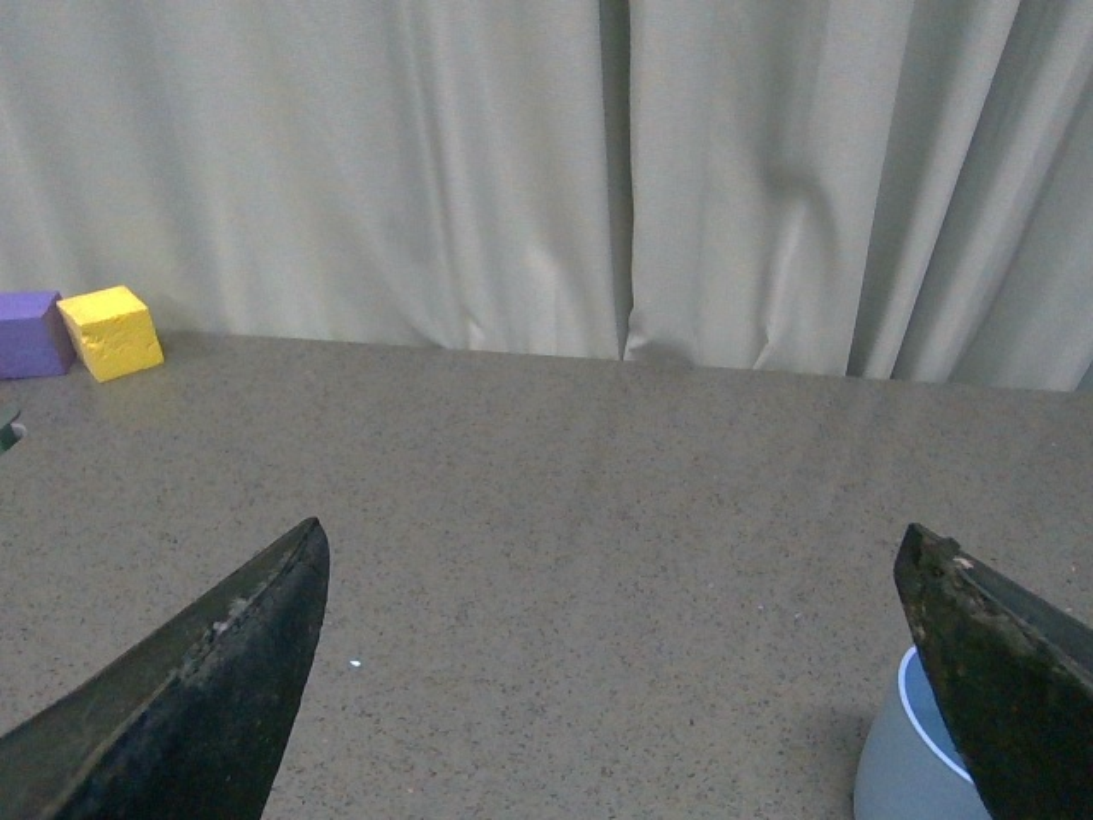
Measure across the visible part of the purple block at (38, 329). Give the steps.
True span ≈ 7.8 cm
Edges: (38, 292), (38, 376)
Span in pixels = 376 - 292 = 84 px
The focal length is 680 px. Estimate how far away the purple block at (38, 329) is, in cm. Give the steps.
Distance = focal length × true span / span in pixels = 680 × 7.8 / 84 = 63.1 cm
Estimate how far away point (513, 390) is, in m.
0.651
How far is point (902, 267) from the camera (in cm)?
64.1
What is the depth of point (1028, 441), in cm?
61.8
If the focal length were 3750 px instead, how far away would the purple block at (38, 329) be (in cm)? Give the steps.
Distance = focal length × true span / span in pixels = 3750 × 7.8 / 84 = 348.2 cm
